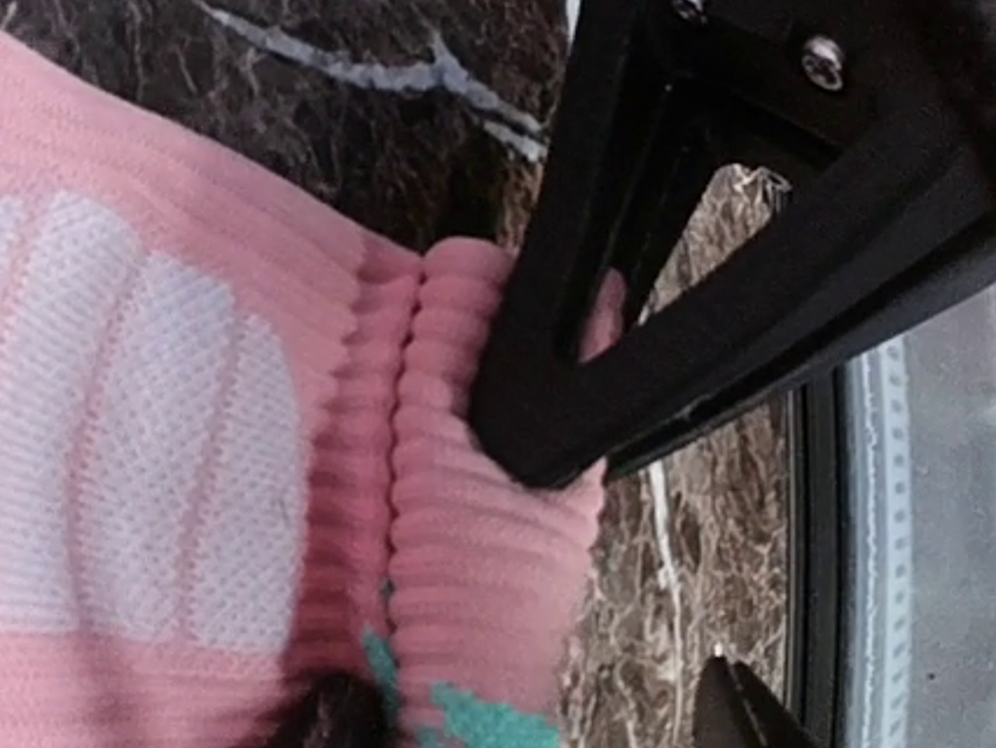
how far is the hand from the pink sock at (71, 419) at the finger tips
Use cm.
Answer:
6.6 centimeters.
